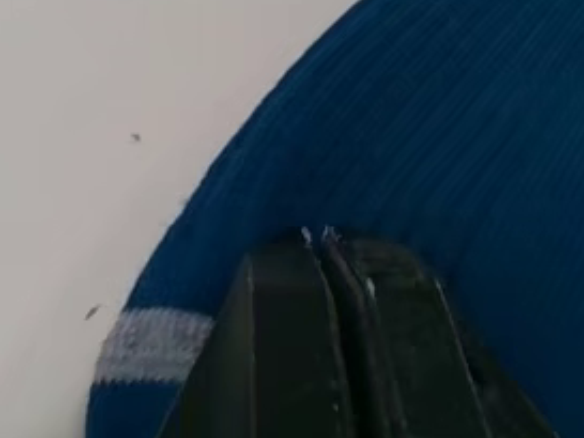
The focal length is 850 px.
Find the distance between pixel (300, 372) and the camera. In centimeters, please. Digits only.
6.8
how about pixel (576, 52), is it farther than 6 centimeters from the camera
Yes.
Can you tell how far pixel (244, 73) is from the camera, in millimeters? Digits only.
120
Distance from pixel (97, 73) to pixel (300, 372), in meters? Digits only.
0.070
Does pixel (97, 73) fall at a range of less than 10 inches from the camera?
Yes.
